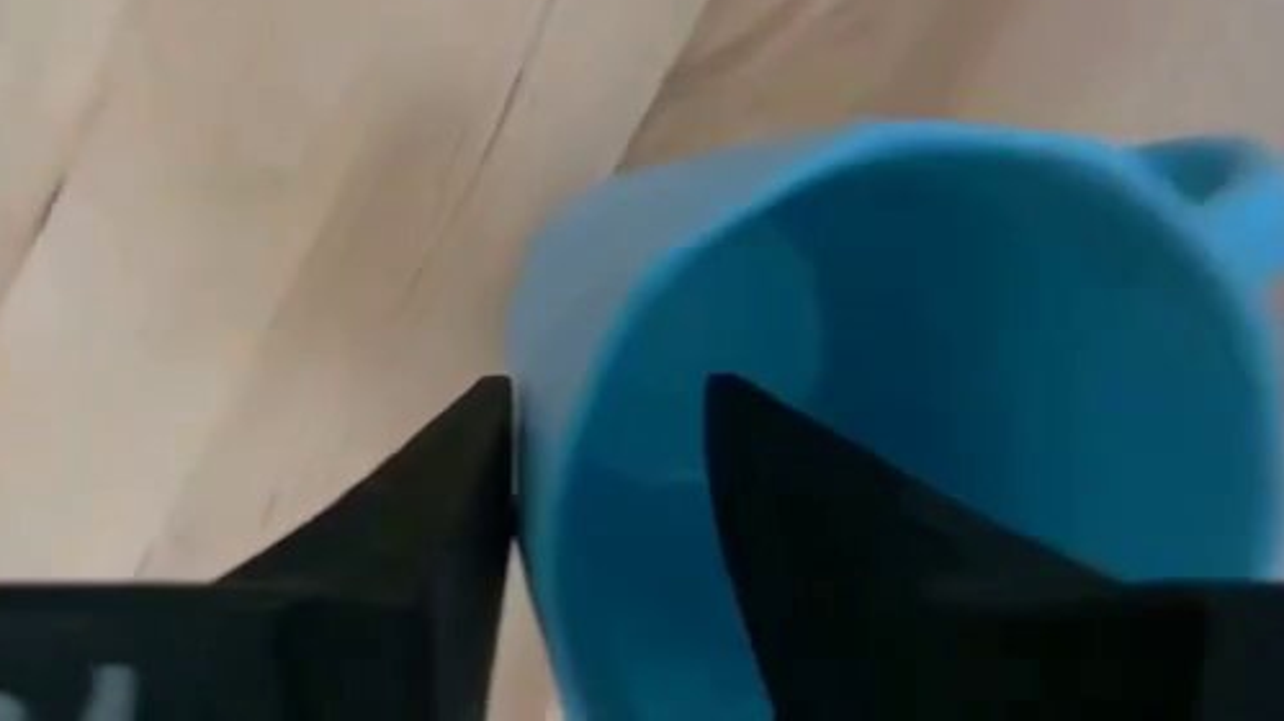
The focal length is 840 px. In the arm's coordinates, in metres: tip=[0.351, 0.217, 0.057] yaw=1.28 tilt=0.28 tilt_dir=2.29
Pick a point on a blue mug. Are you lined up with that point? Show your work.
Blue mug: pixel (976, 284)
Spot straight below the gripper: (544, 321)
Gap right in the image ≈ 0.059 m
Gap up in the image ≈ 0.012 m
Image right, in the arm's axes = (cos(yaw), sin(yaw)) = (cos(1.28), sin(1.28)) = (0.287, 0.958)
Image up, in the arm's axes = (-sin(yaw), cos(yaw)) = (-0.958, 0.287)
Move = gap right × image right + gap up × image up = 0.059 × (0.287, 0.958) + 0.012 × (-0.958, 0.287) = (0.005, 0.060) m
Goal = tip + move = (0.351, 0.217) + (0.005, 0.060) = (0.356, 0.277) m
Length of the move = √(0.005² + 0.060²) = 0.060 m
Lined up (within 0.02 m)? 0.060 ≥ 0.02, so no
